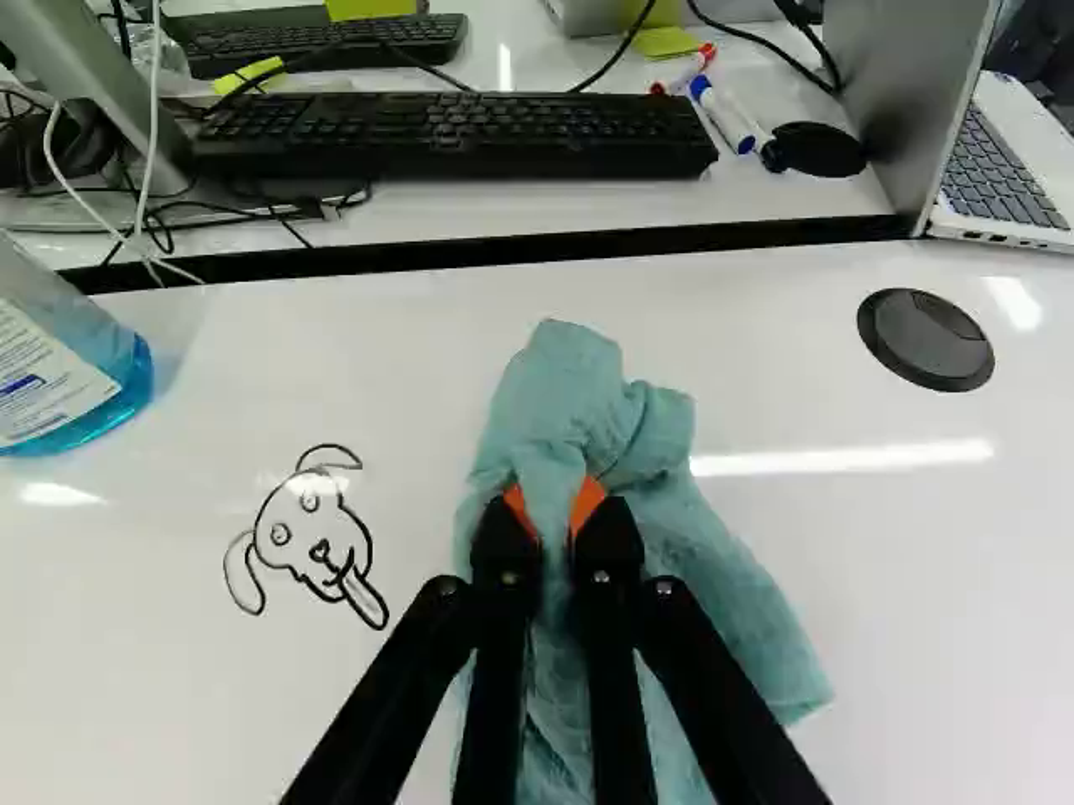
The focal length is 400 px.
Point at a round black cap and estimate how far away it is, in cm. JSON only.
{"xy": [923, 337], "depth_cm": 27.2}
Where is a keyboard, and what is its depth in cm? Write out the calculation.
Position in the image: (452, 136)
Opposite edges: (197, 135), (707, 135)
Apparent size = 707 - 197 = 510 px
Real size ≈ 42.4 cm
Distance from the camera = focal length · real size / apparent size = 400 · 42.4 / 510 = 33.3 cm
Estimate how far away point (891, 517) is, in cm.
21.8
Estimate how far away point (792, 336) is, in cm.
27.5
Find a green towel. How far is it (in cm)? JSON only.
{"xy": [581, 394], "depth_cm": 16.6}
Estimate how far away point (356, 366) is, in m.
0.263
